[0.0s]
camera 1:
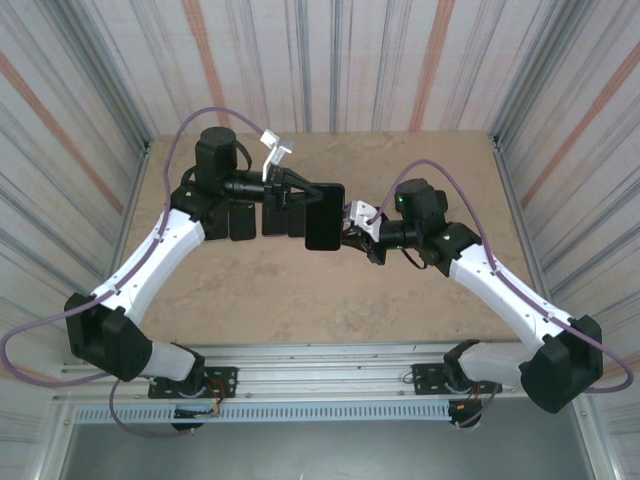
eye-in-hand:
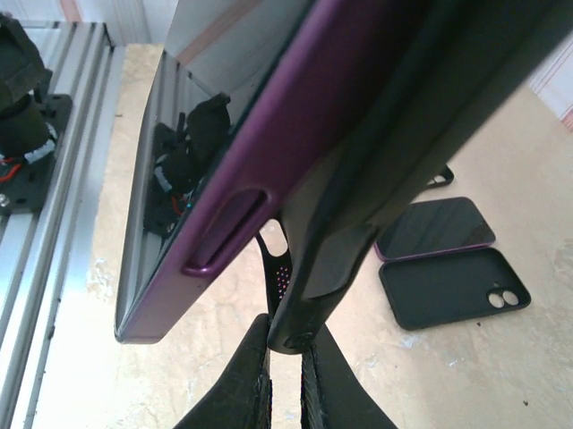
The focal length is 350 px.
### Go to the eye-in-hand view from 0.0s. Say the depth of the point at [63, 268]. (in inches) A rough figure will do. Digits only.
14

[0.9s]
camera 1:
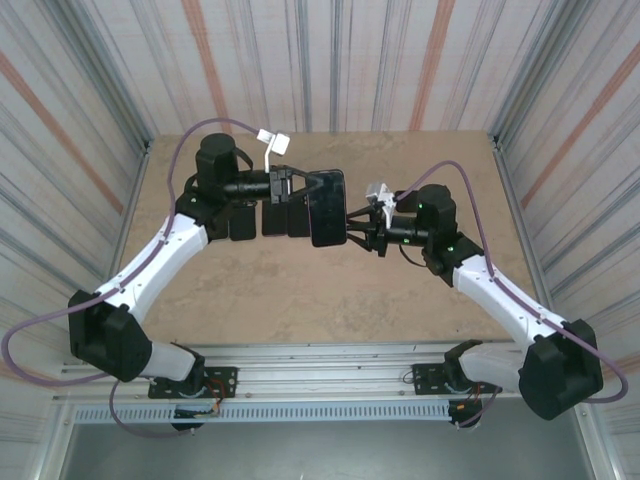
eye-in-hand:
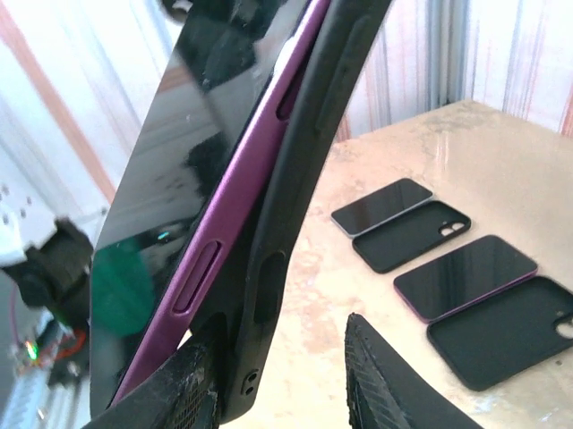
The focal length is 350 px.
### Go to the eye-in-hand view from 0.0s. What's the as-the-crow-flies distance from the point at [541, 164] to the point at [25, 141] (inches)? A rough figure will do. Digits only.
27

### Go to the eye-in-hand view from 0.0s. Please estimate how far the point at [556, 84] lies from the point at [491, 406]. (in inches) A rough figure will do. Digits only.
22

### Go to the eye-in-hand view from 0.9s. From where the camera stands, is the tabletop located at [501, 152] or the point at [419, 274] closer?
point at [419, 274]

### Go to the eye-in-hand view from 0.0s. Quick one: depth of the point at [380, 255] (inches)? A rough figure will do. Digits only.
15

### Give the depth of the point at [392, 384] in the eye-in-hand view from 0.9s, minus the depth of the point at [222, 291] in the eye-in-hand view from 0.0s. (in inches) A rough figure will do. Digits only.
-11

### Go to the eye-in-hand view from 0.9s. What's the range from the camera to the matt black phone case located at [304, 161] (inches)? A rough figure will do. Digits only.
3

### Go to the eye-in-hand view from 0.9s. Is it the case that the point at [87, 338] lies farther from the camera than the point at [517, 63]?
No

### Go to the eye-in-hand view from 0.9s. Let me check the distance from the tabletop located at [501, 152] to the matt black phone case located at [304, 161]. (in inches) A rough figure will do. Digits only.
25

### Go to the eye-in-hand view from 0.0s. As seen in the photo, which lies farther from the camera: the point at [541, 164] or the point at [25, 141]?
point at [541, 164]

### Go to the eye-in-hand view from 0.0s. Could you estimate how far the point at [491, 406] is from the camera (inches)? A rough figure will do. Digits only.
12

